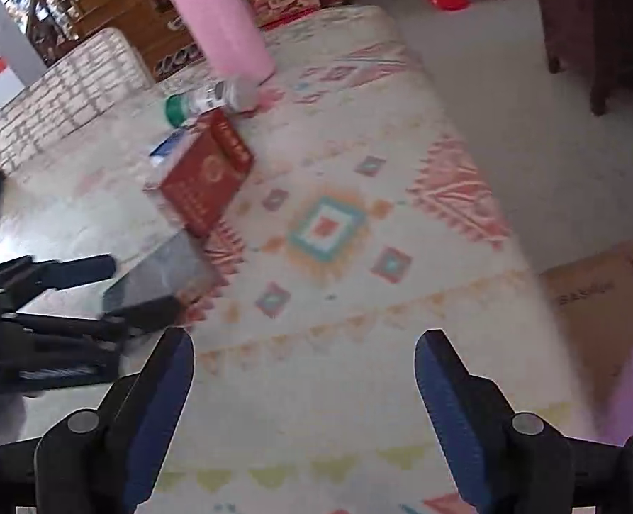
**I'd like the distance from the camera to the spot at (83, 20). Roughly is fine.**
I'd say 316 centimetres.

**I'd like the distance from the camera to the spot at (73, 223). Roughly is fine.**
I'd say 43 centimetres.

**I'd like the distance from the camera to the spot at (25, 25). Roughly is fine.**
I'd say 242 centimetres.

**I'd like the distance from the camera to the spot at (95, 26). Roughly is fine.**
I'd say 311 centimetres.

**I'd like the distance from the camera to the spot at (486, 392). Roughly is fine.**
I'd say 9 centimetres.

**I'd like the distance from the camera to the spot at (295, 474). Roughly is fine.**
I'd say 18 centimetres.

